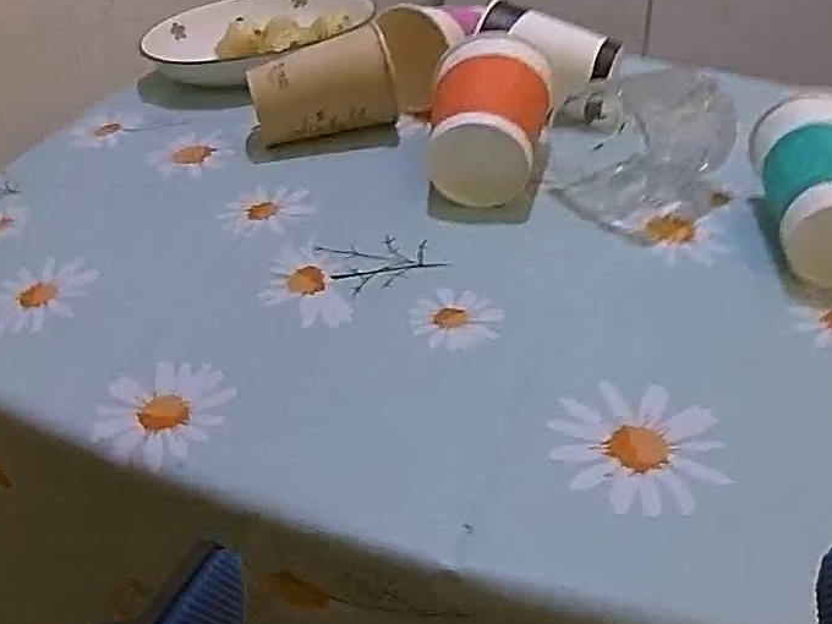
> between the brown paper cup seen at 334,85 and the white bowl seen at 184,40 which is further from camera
The white bowl
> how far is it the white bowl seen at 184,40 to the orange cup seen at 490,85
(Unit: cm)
37.6 cm
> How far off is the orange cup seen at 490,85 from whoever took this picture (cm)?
38.9 cm
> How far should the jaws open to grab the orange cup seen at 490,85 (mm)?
59 mm
